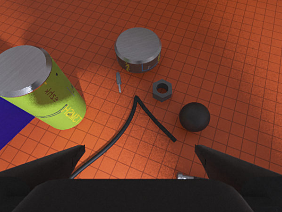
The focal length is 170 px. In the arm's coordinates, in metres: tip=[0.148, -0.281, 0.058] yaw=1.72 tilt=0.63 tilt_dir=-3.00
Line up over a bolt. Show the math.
Bolt: at (183, 176)
Going straight down, the gripper lands at: (142, 163)
Offset right in the image ≈ 0.059 m
Offset up in the image ≈ -0.019 m
Image right, in the arm's axes = (cos(yaw), sin(yaw)) = (cos(1.72), sin(1.72)) = (-0.149, 0.989)
Image up, in the arm's axes = (-sin(yaw), cos(yaw)) = (-0.989, -0.149)
Move = offset right × image right + offset up × image up = 0.059 × (-0.149, 0.989) + (-0.019) × (-0.989, -0.149) = (0.010, 0.061) m
New position = tip + move = (0.148, -0.281) + (0.010, 0.061) = (0.158, -0.220) m
Length of the move = √(0.010² + 0.061²) = 0.062 m
Lined up before moving (within 0.02 m)? 0.062 ≥ 0.02, so no
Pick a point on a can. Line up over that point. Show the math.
Can: at (37, 86)
Going straight down, the gripper lands at: (142, 163)
Offset right in the image ≈ -0.102 m
Offset up in the image ≈ 0.062 m
Image right, in the arm's axes = (cos(yaw), sin(yaw)) = (cos(1.72), sin(1.72)) = (-0.149, 0.989)
Image up, in the arm's axes = (-sin(yaw), cos(yaw)) = (-0.989, -0.149)
Move = offset right × image right + offset up × image up = -0.102 × (-0.149, 0.989) + 0.062 × (-0.989, -0.149) = (-0.046, -0.110) m
New position = tip + move = (0.148, -0.281) + (-0.046, -0.110) = (0.102, -0.391) m
Length of the move = √((-0.046)² + (-0.110)²) = 0.119 m
Lined up before moving (within 0.02 m)? 0.119 ≥ 0.02, so no
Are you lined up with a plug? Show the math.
Plug: at (118, 81)
Going straight down, the gripper lands at: (142, 163)
Offset right in the image ≈ -0.041 m
Offset up in the image ≈ 0.138 m
Image right, in the arm's axes = (cos(yaw), sin(yaw)) = (cos(1.72), sin(1.72)) = (-0.149, 0.989)
Image up, in the arm's axes = (-sin(yaw), cos(yaw)) = (-0.989, -0.149)
Move = offset right × image right + offset up × image up = -0.041 × (-0.149, 0.989) + 0.138 × (-0.989, -0.149) = (-0.130, -0.061) m
New position = tip + move = (0.148, -0.281) + (-0.130, -0.061) = (0.018, -0.342) m
Length of the move = √((-0.130)² + (-0.061)²) = 0.144 m
Lined up (within 0.02 m)? 0.144 ≥ 0.02, so no
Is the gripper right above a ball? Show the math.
Ball: at (194, 117)
Going straight down, the gripper lands at: (142, 163)
Offset right in the image ≈ 0.074 m
Offset up in the image ≈ 0.057 m
Image right, in the arm's axes = (cos(yaw), sin(yaw)) = (cos(1.72), sin(1.72)) = (-0.149, 0.989)
Image up, in the arm's axes = (-sin(yaw), cos(yaw)) = (-0.989, -0.149)
Move = offset right × image right + offset up × image up = 0.074 × (-0.149, 0.989) + 0.057 × (-0.989, -0.149) = (-0.067, 0.065) m
New position = tip + move = (0.148, -0.281) + (-0.067, 0.065) = (0.081, -0.216) m
Length of the move = √((-0.067)² + 0.065²) = 0.093 m
Lined up (within 0.02 m)? 0.093 ≥ 0.02, so no
